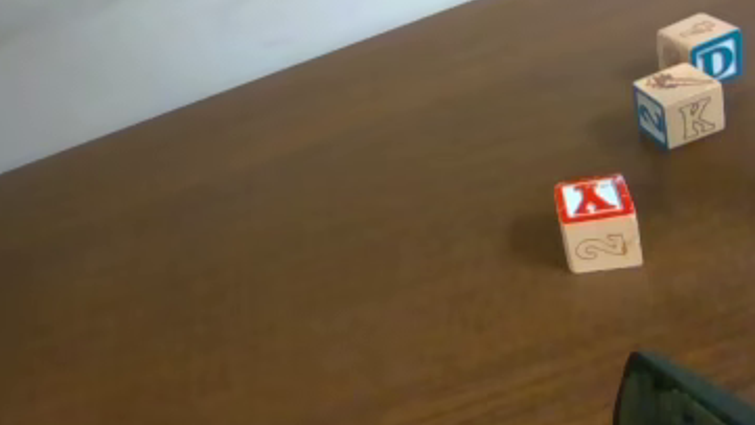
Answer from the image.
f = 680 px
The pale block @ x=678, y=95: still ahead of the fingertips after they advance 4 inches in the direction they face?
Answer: yes
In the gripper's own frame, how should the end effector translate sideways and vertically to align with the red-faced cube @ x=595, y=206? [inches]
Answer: 5.4 inches right / 3.2 inches down
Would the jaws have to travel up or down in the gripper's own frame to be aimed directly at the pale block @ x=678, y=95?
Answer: down
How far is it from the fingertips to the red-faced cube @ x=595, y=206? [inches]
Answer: 9.7 inches
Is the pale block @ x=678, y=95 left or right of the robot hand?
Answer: right
